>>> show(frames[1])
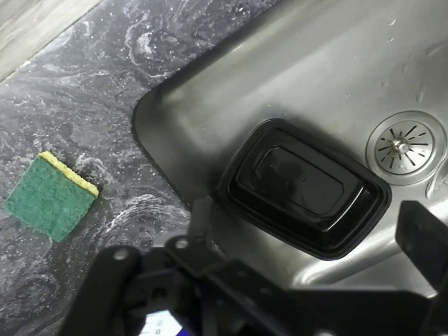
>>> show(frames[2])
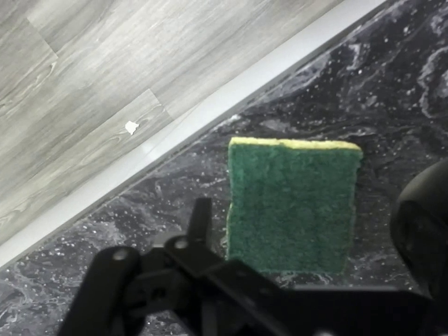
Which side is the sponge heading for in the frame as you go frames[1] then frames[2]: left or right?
right
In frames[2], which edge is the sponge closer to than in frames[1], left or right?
right
